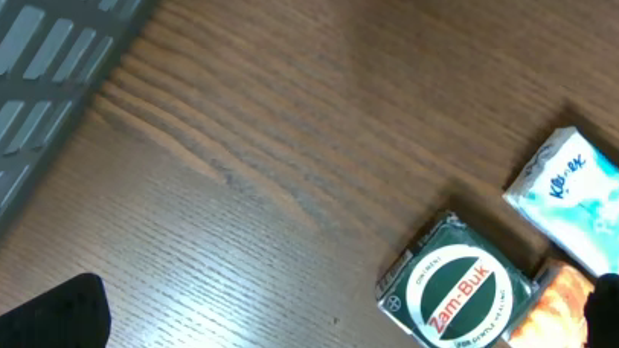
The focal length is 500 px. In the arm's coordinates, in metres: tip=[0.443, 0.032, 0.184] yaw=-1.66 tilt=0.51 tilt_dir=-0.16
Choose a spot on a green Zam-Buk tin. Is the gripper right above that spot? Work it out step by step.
Green Zam-Buk tin: pixel (453, 290)
Spot straight below the gripper: (326, 204)
Error right in the picture ≈ 0.067 m
Error up in the picture ≈ -0.041 m
Picture right, in the arm's axes = (cos(yaw), sin(yaw)) = (cos(-1.66), sin(-1.66)) = (-0.089, -0.996)
Picture up, in the arm's axes = (-sin(yaw), cos(yaw)) = (0.996, -0.089)
Move = error right × picture right + error up × picture up = 0.067 × (-0.089, -0.996) + (-0.041) × (0.996, -0.089) = (-0.047, -0.063) m
Goal = tip + move = (0.443, 0.032) + (-0.047, -0.063) = (0.396, -0.031) m
Distance to move = √((-0.047)² + (-0.063)²) = 0.079 m
Lined up (within 0.02 m)? 0.079 ≥ 0.02, so no
